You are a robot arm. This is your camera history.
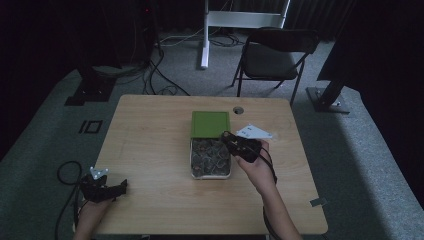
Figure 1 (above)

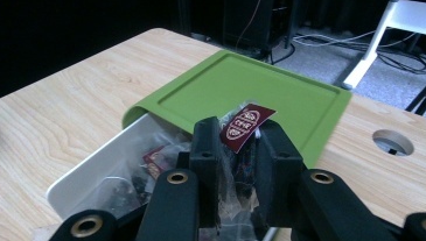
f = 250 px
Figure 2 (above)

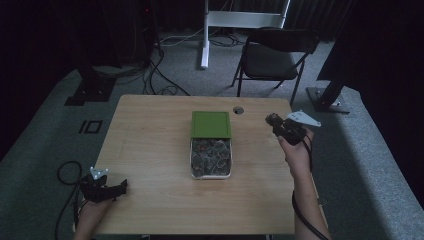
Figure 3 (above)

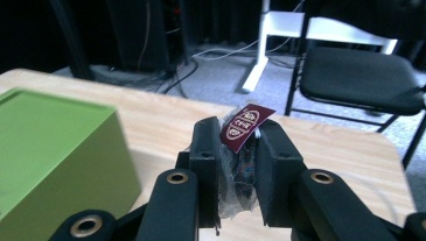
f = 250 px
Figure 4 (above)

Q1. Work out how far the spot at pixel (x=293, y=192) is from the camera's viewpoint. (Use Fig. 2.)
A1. It's roughly 3.0 inches from the lens.

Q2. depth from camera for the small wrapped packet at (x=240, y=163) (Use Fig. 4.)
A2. 3.6 inches.

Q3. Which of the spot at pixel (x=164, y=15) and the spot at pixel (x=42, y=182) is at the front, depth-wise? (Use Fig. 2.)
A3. It looks like the spot at pixel (x=42, y=182) is nearer.

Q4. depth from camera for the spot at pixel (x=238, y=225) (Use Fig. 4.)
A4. The spot at pixel (x=238, y=225) sits about 11.0 inches away.

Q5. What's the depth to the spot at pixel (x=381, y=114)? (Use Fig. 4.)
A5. About 53.7 inches from the camera.

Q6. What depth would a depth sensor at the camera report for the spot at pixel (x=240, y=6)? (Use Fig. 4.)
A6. Depth: 77.9 inches.

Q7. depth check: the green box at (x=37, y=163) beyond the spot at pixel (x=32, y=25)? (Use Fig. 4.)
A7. No

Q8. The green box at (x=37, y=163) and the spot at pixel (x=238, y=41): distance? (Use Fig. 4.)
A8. Somewhere around 83.0 inches.

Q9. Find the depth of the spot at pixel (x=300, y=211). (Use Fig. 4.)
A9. Roughly 2.8 inches.

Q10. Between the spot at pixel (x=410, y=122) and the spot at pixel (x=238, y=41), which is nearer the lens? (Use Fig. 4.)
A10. The spot at pixel (x=410, y=122), it seems.

